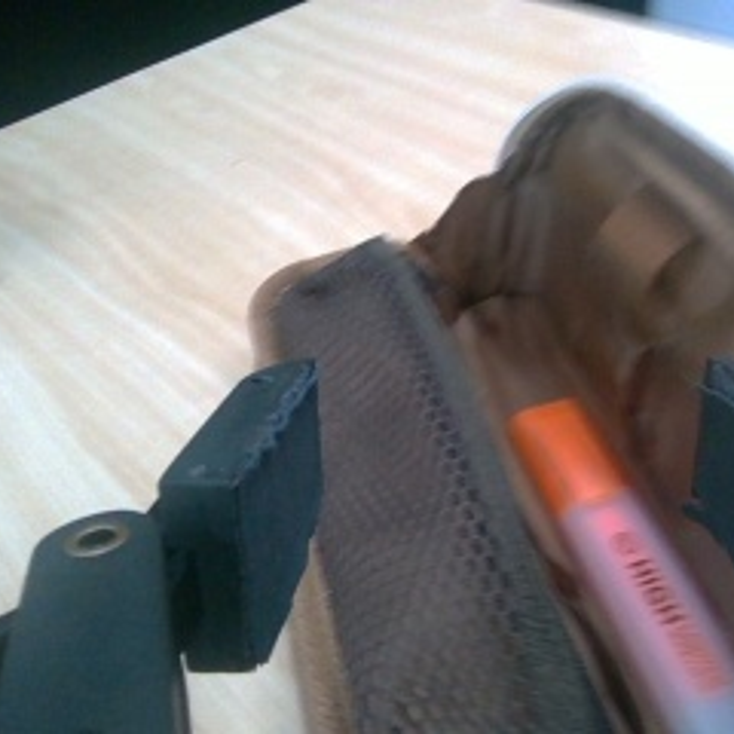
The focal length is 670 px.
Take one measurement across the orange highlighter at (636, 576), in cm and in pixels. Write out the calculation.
Actual size ≈ 2.5 cm
Edge pixels: (596, 601), (674, 554)
Size in pixels = √((674 − 596)² + (601 − 554)²) = 91 px
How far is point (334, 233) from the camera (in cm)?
32.9
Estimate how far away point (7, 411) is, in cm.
26.7
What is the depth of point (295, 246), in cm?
32.5
